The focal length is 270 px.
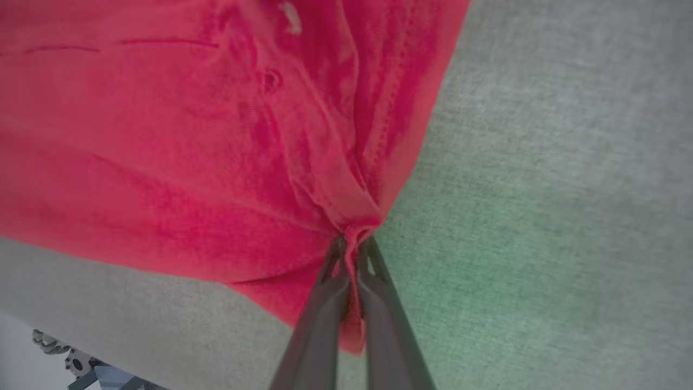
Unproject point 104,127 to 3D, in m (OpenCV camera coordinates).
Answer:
(-0.096, -0.026, 0.102)

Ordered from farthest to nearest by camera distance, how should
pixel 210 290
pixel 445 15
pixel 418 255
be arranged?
pixel 210 290 → pixel 418 255 → pixel 445 15

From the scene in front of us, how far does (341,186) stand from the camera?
0.09m

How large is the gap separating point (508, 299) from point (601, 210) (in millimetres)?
42

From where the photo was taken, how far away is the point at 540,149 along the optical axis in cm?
8.2

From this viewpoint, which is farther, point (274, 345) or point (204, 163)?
point (274, 345)

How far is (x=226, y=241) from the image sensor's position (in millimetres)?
105

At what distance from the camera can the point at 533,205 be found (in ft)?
0.28

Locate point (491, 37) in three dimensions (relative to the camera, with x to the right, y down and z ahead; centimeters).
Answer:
(4.4, -4.7, 7.8)

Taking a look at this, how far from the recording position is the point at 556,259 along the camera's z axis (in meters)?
0.09

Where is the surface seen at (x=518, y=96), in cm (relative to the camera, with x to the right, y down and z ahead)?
(5.3, -3.0, 8.0)

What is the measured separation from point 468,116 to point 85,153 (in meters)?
0.15

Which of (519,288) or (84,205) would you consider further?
(84,205)

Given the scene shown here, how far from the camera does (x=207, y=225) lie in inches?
4.15

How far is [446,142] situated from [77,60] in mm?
142

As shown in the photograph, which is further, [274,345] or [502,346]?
[274,345]

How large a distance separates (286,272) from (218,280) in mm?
32

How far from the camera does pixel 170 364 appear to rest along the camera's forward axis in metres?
0.14

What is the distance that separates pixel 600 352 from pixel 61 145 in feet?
0.76

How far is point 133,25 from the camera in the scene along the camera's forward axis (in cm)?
8.9

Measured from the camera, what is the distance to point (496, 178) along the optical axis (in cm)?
8.6

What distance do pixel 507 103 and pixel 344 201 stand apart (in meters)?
0.06

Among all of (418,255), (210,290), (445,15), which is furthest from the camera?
(210,290)
